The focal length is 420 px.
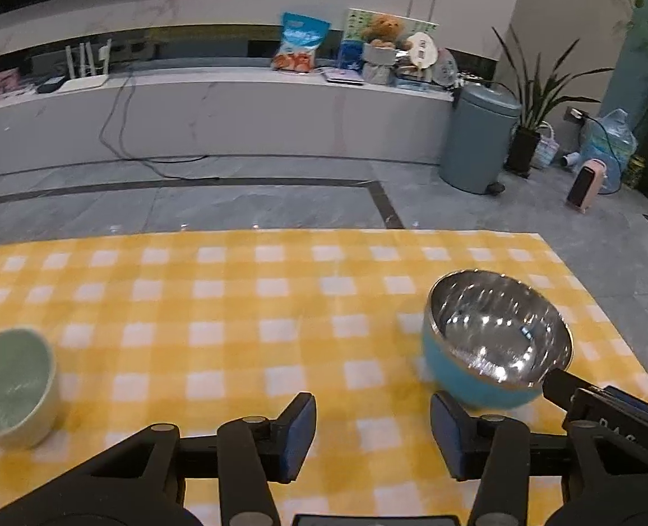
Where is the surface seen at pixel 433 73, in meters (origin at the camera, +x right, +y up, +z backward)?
(0.437, 0.815, -1.605)

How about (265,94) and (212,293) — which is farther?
(265,94)

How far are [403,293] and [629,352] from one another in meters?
0.279

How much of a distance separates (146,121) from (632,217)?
2.246 metres

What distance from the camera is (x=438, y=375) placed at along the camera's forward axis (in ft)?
0.960

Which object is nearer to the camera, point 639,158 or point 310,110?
point 310,110

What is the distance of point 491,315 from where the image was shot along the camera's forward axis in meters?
0.332

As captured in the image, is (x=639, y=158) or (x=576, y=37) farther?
(x=639, y=158)

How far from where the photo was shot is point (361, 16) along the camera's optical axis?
1481 mm

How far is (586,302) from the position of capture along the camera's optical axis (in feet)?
1.460

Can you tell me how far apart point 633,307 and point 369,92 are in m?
1.210

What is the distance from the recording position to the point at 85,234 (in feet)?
3.568

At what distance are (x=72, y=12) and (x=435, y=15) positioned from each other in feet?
4.946

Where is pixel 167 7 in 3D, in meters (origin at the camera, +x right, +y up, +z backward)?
(-0.638, 1.009, -1.339)

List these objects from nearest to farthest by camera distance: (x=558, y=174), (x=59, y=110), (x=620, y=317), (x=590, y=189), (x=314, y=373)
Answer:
(x=314, y=373) < (x=620, y=317) < (x=59, y=110) < (x=590, y=189) < (x=558, y=174)

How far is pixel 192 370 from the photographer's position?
31.7 centimetres

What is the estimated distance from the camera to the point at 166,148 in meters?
1.469

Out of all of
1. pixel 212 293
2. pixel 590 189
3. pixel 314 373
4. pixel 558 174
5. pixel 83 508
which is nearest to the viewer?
pixel 83 508

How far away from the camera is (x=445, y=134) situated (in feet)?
5.316

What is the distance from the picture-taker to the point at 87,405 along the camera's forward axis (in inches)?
10.78

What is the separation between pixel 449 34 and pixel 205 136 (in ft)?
3.639

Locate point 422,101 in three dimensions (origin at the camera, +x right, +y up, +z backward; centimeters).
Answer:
(36.8, 63.8, -151.7)

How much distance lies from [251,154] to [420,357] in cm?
135.6
